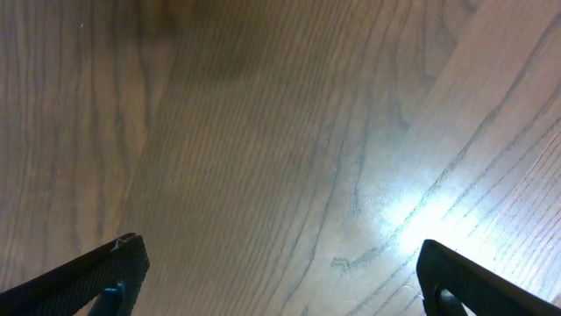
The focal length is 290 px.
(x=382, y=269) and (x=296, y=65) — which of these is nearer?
(x=296, y=65)

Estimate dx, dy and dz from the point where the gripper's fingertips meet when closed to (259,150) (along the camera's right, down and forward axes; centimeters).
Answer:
(-1.5, -4.0, 12.7)

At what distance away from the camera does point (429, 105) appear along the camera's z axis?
20.6 cm

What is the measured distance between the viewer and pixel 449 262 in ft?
0.257

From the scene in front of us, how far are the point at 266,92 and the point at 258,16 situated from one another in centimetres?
5.2

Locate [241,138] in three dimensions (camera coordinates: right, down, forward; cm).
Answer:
(-2.8, -1.4, 22.0)

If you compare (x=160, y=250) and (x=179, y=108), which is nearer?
(x=179, y=108)

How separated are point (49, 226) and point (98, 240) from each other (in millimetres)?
45

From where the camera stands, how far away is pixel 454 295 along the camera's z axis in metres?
0.076

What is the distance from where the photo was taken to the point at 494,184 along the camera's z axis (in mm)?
218

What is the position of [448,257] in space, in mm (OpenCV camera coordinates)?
(48, 28, 79)

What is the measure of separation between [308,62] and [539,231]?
227 millimetres

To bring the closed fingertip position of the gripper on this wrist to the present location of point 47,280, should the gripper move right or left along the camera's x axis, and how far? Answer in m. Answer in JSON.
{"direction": "left", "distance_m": 0.050}

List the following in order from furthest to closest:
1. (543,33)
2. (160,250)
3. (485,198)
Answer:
(160,250), (485,198), (543,33)

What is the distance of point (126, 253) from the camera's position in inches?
3.33

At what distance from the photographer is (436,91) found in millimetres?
204

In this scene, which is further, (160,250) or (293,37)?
(160,250)

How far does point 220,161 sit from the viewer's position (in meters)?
0.226

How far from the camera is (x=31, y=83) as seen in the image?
8.64 inches

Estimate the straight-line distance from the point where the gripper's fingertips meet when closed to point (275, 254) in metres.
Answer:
0.158

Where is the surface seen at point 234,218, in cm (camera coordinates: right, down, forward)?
(-3.6, 5.1, 23.8)

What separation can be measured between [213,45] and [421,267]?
0.611 ft

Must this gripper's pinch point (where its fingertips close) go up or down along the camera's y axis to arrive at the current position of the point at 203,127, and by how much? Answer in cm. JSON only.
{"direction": "up", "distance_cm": 5.7}

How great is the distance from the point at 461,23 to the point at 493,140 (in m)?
0.088

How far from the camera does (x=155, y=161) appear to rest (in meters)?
0.229

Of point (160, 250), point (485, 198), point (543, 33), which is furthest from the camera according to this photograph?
point (160, 250)

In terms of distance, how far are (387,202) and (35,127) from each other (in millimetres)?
291
